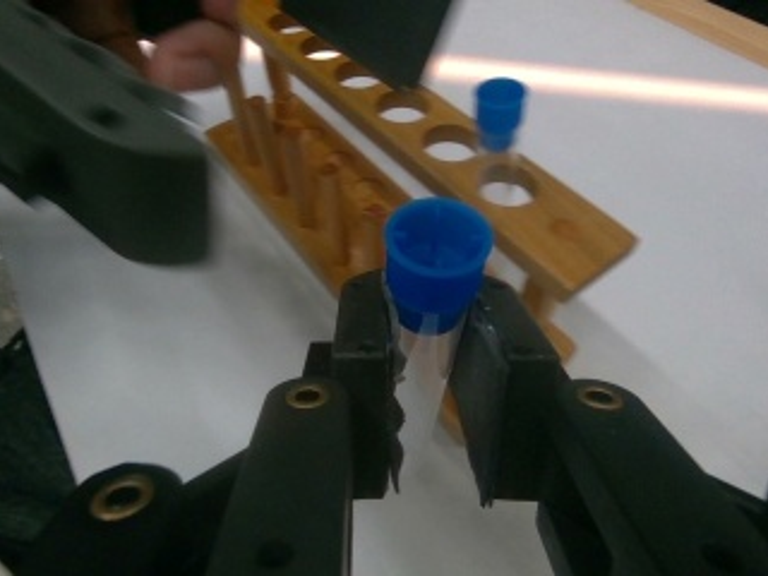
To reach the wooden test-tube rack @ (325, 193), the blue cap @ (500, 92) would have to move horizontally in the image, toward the left.
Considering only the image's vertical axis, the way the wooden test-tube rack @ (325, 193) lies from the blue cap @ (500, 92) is down.
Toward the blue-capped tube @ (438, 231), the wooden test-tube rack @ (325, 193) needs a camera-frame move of 0.029 m to the right, 0.033 m down and 0.153 m back.
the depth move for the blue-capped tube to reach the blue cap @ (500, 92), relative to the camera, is farther
